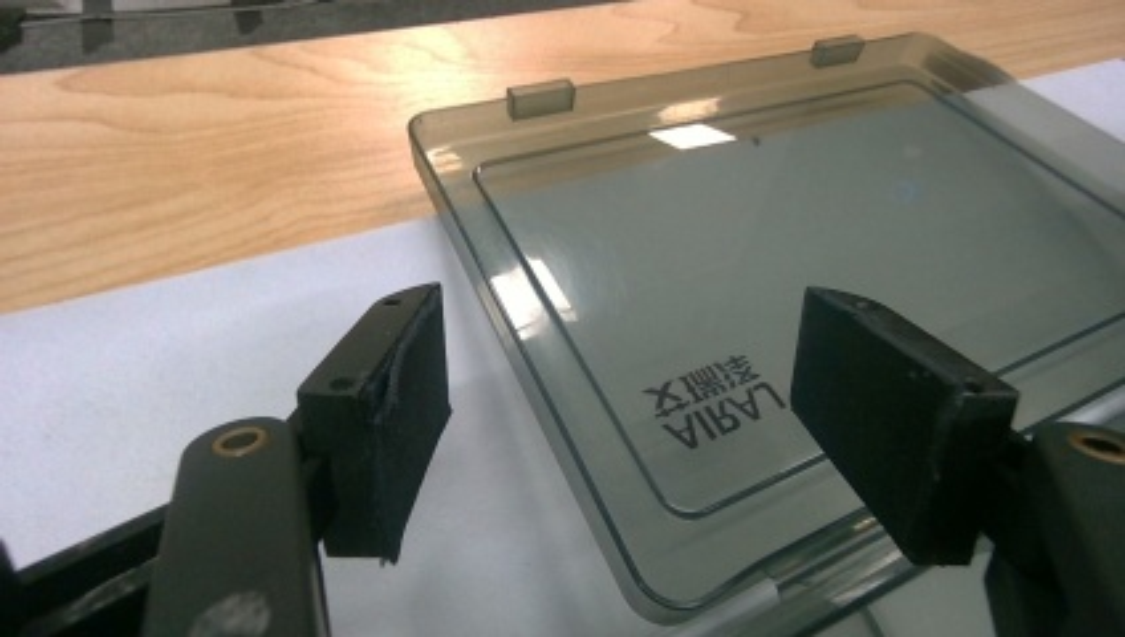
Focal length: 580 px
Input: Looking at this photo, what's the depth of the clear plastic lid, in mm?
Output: 146 mm
